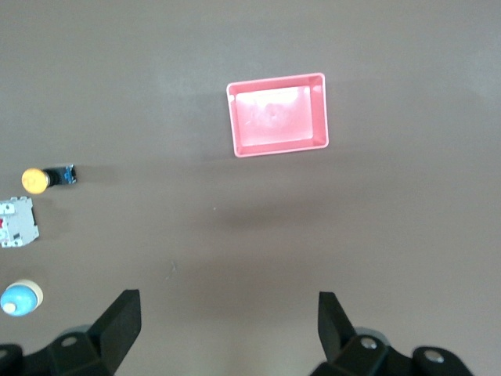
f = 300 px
1. Find the gripper-frame vertical offset from the pointing axis to the pink bin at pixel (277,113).
Up: 14.6 cm
2. what sideways move puts the gripper in line with the yellow button?
Left: 31.4 cm
3. How far past the fingertips, in the pointing direction, is the pink bin?
37.1 cm
4. fingertips to the yellow button, forward component along the tool axis only?
29.9 cm
5. Do I correct left or right to get aligned with the pink bin?
Right
6. Up or down, and how much, to bring the fingers in line with the yellow button in the wrist camera picture?
Up: 4.0 cm
